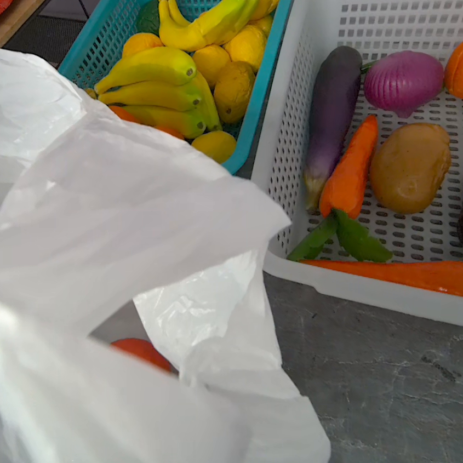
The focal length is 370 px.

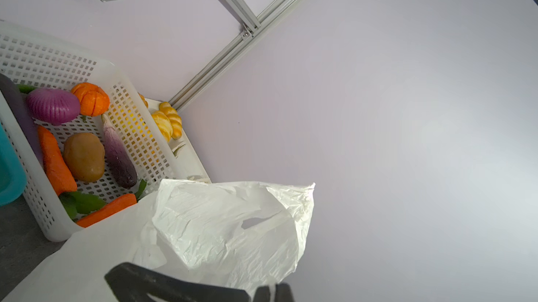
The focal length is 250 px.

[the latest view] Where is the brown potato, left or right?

Left.

